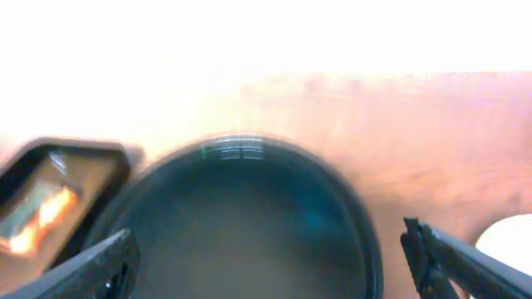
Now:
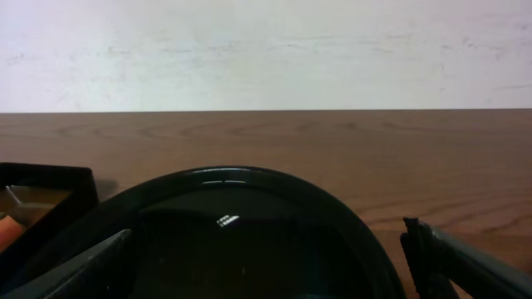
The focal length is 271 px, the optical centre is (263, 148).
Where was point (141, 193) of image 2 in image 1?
[168, 163]
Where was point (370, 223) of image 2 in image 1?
[362, 189]
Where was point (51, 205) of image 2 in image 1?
[94, 174]
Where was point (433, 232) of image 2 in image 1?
on the gripper
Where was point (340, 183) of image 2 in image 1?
[340, 149]
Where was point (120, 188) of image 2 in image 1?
[146, 156]
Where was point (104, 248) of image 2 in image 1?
on the gripper
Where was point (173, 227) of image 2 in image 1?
[199, 194]
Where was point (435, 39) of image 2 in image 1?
out of view
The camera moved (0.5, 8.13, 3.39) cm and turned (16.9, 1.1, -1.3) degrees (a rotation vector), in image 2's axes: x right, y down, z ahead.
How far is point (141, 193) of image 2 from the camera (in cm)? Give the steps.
Match in image 1: (168, 163)
Lens distortion: small
Corrected for the turn = (168, 163) rotated by (-16.9, -1.1, 1.3) degrees = (155, 245)
Shift in y = 245 - 193 = 52 px
Pixels from centre = 245 - 148 = 97 px
Depth = (focal length * move down - pixels from centre * move ahead) / shift = (271 * 8.13 - 97 * 3.39) / 52 = (2203.23 - 328.83) / 52 = 1874.4 / 52 = 36.0 cm
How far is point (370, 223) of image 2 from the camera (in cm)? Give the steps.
Match in image 1: (362, 189)
Lens distortion: small
Corrected for the turn = (362, 189) rotated by (-16.9, -1.1, 1.3) degrees = (363, 279)
Shift in y = 279 - 223 = 56 px
Pixels from centre = 279 - 148 = 131 px
Depth = (focal length * move down - pixels from centre * move ahead) / shift = (271 * 8.13 - 131 * 3.39) / 56 = (2203.23 - 444.09) / 56 = 1759.14 / 56 = 31.4 cm
